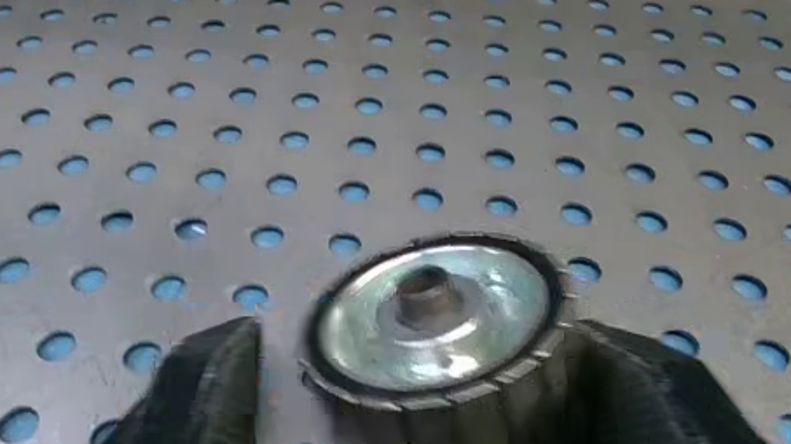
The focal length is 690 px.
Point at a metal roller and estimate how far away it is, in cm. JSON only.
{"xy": [437, 345], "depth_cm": 8.7}
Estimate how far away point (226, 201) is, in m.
0.137
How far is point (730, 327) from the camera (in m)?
0.117
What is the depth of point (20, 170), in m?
0.143
